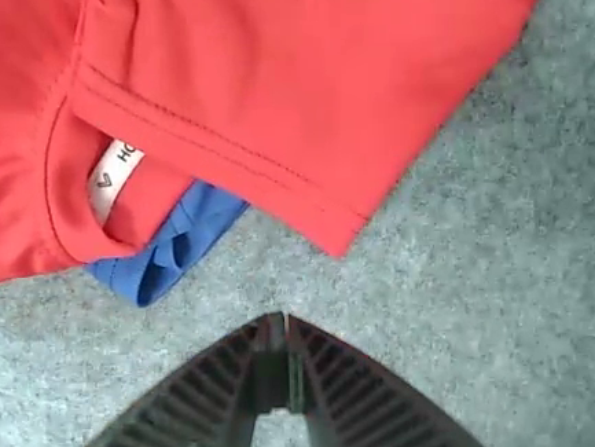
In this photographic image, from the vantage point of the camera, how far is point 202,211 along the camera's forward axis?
0.209m

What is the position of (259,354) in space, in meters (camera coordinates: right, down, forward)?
(-0.007, 0.025, 0.119)

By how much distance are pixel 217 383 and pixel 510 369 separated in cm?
14.4

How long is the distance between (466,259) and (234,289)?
0.275 feet

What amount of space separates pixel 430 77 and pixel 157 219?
9.9 centimetres

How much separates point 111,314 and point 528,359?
15.2cm

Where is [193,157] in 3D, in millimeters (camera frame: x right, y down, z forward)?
(-32, -20, 192)

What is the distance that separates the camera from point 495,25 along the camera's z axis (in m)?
0.184

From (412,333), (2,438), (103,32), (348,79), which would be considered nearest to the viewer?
(103,32)

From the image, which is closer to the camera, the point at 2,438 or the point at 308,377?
the point at 308,377

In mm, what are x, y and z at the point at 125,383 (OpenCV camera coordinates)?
(-65, 60, 237)

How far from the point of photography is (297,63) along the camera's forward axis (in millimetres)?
188

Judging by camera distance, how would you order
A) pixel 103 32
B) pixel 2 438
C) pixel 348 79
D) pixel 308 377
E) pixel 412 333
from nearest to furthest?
pixel 308 377 < pixel 103 32 < pixel 348 79 < pixel 412 333 < pixel 2 438

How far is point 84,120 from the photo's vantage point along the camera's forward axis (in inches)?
6.94

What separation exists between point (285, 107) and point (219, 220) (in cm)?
4.7

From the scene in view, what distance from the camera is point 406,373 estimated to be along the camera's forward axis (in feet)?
0.733

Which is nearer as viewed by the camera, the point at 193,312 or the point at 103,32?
the point at 103,32

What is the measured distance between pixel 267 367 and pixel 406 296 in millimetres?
108

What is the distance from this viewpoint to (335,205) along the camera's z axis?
209mm

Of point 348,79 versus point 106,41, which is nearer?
point 106,41

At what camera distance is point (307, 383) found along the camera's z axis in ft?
0.375

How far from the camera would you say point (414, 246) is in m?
0.216

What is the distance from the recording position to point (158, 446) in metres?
0.092
